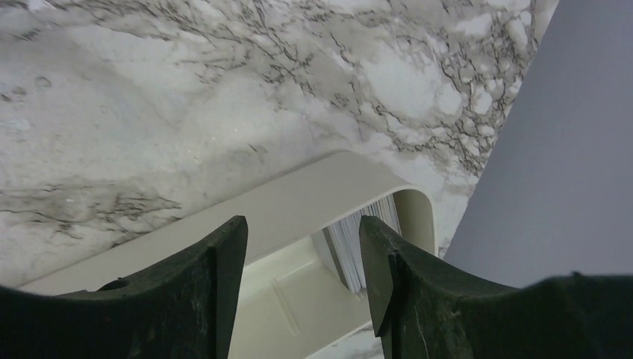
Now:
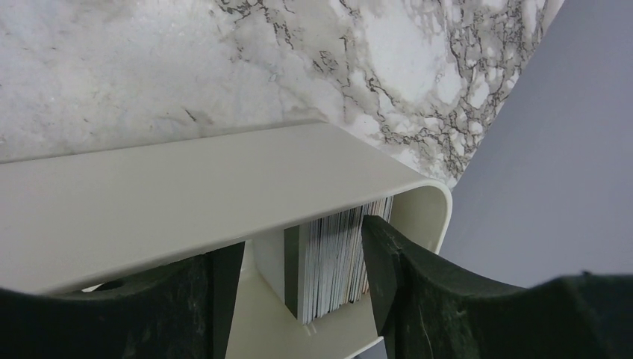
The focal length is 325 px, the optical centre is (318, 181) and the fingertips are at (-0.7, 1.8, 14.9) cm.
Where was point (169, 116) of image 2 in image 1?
[240, 149]
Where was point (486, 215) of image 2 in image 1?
[513, 206]
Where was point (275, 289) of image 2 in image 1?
[333, 271]
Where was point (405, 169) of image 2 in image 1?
[393, 178]
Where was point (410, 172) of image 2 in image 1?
[395, 180]
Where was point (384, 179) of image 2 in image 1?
[374, 189]
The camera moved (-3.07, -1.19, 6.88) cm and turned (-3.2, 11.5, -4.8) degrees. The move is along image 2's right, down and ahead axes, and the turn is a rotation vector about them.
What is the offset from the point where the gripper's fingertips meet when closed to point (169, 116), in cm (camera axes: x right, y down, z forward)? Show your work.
In image 1: (240, 149)
Lens distortion: small
With the camera's turn undone = (240, 149) rotated by (3.2, -11.5, 4.8) degrees = (170, 118)
Disparity in y = 118 - 116 = 2 px, too small to triangulate
Estimated depth ≈ 14.0 cm
Right of the camera = (x - centre x) * depth / focal length = (169 - 318) * 14.0 / 325 = -6.4 cm
Down from the camera = (y - centre y) * depth / focal length = (116 - 181) * 14.0 / 325 = -2.8 cm
From the fingertips = (right, down, depth) - fingertips = (-6.4, -2.8, 14.0) - (-0.7, 1.8, 14.9) = (-5.7, -4.6, -0.9) cm
Is that point where the fingertips would close? no
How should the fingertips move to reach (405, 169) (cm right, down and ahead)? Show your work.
In image 1: (393, 178)
Lens distortion: small
With the camera's turn undone = (393, 178) rotated by (3.2, -11.5, 4.8) degrees = (327, 164)
Disparity in x = 327 - 405 = -78 px
Pixels from centre = 327 - 318 = 9 px
Depth = (focal length * move right - pixels from centre * move ahead) / disparity = (325 * (-3.07) - 9 * 6.88) / (-78) = (-997.75 - 61.92) / (-78) = -1059.67 / (-78) = 13.6 cm
Right of the camera = (x - centre x) * depth / focal length = (405 - 318) * 13.6 / 325 = 3.6 cm
Down from the camera = (y - centre y) * depth / focal length = (169 - 181) * 13.6 / 325 = -0.5 cm
From the fingertips = (right, down, depth) - fingertips = (3.6, -0.5, 13.6) - (-0.7, 1.8, 14.9) = (4.3, -2.3, -1.3) cm
Is that point where the fingertips would close? no
